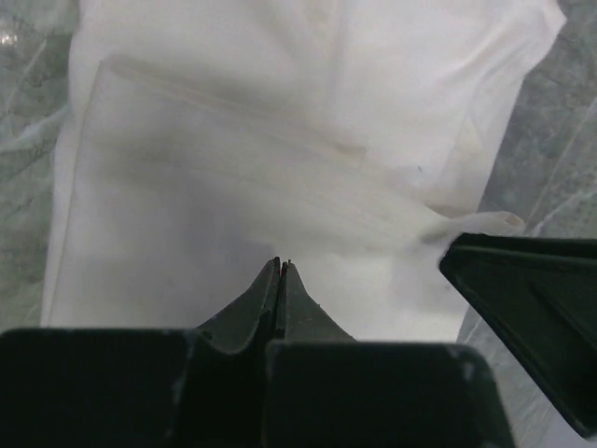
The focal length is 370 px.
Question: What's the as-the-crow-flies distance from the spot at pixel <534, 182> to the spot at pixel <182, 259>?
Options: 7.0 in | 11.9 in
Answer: 11.9 in

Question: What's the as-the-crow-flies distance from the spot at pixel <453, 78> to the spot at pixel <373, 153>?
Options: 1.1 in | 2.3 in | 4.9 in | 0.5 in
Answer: 2.3 in

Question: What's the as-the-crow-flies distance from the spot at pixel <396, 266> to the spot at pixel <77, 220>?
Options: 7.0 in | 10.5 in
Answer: 7.0 in

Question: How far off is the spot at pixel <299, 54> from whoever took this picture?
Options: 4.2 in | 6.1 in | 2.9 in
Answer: 6.1 in

